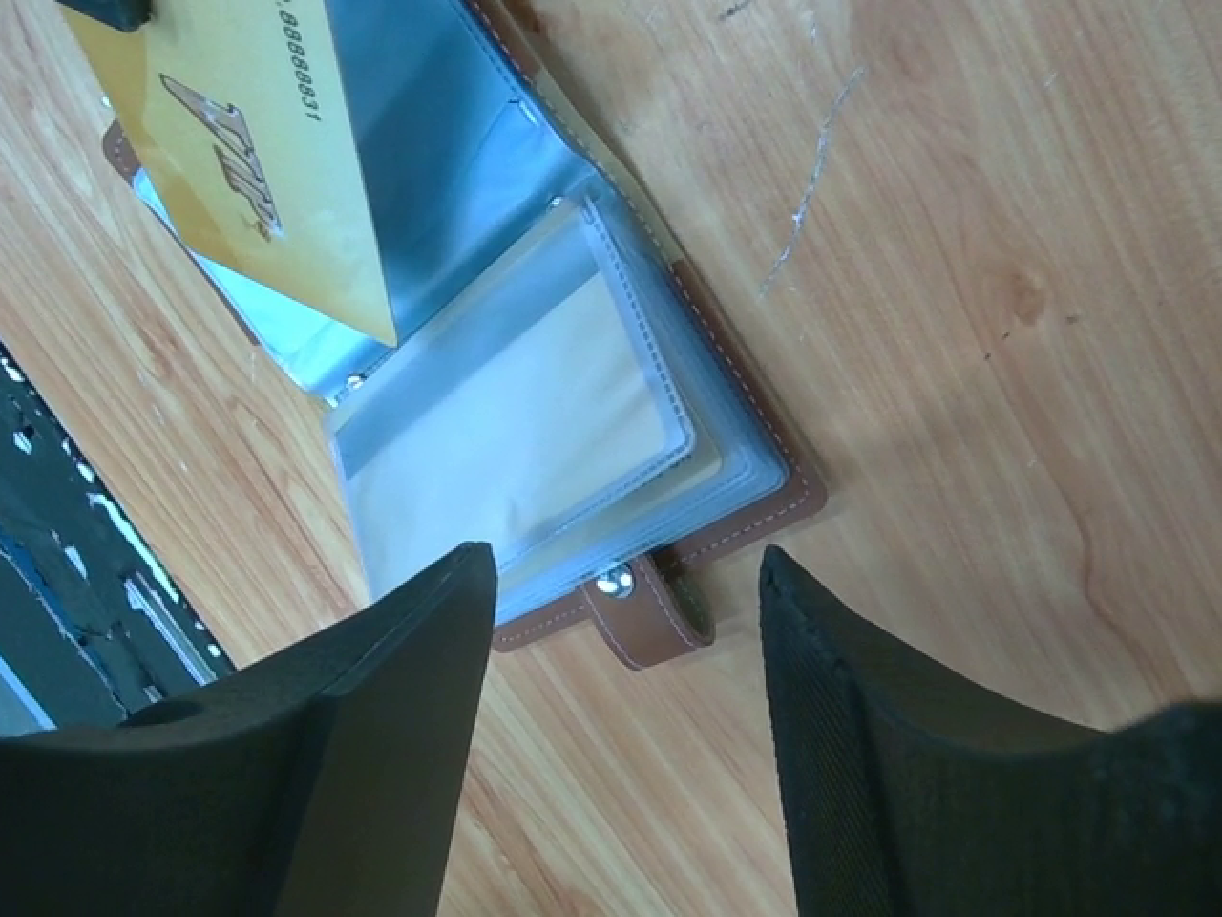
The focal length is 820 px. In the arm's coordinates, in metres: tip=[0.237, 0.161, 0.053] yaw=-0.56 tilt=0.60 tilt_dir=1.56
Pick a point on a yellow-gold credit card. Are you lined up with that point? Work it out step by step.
Yellow-gold credit card: at (222, 86)
Going straight down, the gripper lands at: (653, 520)
Gap right in the image: about -0.061 m
Gap up in the image: about 0.080 m
Image right, in the arm's axes = (cos(yaw), sin(yaw)) = (cos(-0.56), sin(-0.56)) = (0.847, -0.531)
Image up, in the arm's axes = (-sin(yaw), cos(yaw)) = (0.531, 0.847)
Move = gap right * image right + gap up * image up = -0.061 * (0.847, -0.531) + 0.080 * (0.531, 0.847) = (-0.009, 0.100) m
Goal = tip + move = (0.237, 0.161) + (-0.009, 0.100) = (0.228, 0.261) m
Distance to move = sqrt((-0.009)^2 + 0.100^2) = 0.100 m
Lined up (within 0.02 m)? 0.100 >= 0.02, so no
